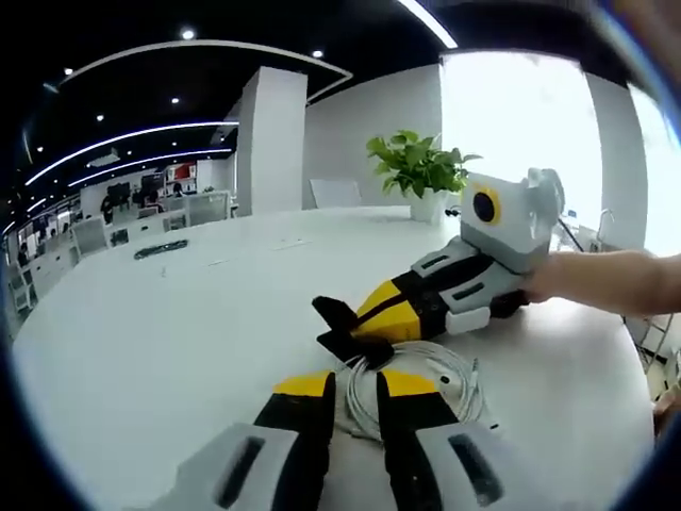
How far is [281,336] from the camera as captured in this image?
0.16 metres

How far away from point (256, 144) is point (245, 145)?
9.22 inches

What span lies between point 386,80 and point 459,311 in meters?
3.12

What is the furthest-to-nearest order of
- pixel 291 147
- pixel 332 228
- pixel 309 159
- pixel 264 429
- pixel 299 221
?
pixel 309 159
pixel 291 147
pixel 299 221
pixel 332 228
pixel 264 429

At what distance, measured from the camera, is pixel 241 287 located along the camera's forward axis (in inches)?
9.37

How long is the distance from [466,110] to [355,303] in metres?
2.48

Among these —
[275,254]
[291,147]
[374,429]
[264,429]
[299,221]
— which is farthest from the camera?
[291,147]

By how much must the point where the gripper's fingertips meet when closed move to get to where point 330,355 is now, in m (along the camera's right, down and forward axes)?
(-0.011, 0.008, 0.022)

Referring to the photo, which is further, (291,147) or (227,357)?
(291,147)

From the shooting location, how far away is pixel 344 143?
2.81 metres

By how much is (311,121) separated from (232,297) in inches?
153.37

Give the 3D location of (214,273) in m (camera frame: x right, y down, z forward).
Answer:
(-0.194, 0.005, 0.277)

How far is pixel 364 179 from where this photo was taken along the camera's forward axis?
9.075ft

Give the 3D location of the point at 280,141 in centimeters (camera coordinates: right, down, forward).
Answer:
(-86.2, -156.8, 233.1)

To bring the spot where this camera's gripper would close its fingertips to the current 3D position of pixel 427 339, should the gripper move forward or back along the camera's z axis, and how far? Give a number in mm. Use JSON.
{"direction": "forward", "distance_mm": 25}

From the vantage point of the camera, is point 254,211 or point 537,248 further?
point 254,211

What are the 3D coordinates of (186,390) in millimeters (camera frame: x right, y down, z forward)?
(-100, 73, 94)

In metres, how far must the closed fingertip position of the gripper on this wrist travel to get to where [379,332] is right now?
0.03

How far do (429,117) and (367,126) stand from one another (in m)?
0.87

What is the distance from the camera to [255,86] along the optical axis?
6.046 feet

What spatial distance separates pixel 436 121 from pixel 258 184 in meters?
2.13

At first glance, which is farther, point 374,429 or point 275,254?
point 275,254

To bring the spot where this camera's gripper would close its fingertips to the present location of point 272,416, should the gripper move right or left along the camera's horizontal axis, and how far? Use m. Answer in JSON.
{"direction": "left", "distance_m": 0.026}

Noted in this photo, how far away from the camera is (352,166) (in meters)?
2.83

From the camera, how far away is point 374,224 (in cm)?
67.0

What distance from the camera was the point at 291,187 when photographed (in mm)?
2656

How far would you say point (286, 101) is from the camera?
2.15 meters
